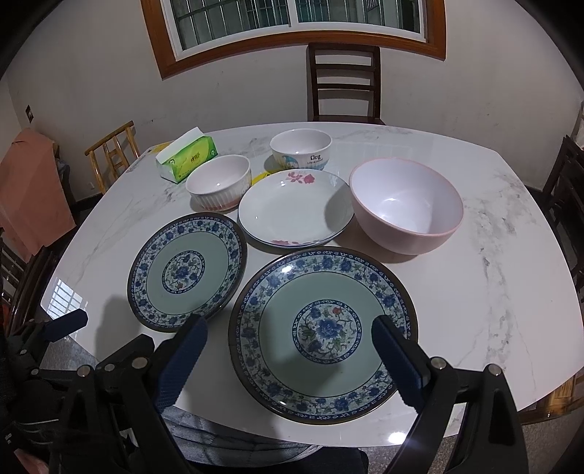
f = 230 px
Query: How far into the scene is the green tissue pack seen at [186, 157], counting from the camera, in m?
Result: 0.444 m
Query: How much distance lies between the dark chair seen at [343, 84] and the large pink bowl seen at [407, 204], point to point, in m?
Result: 0.928 m
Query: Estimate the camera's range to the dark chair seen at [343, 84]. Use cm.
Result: 84.3 cm
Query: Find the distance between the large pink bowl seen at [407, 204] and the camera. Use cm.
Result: 30.0 cm
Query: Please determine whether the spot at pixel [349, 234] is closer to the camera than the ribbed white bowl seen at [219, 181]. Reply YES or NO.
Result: YES
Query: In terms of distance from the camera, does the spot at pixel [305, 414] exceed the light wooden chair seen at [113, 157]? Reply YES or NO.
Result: NO
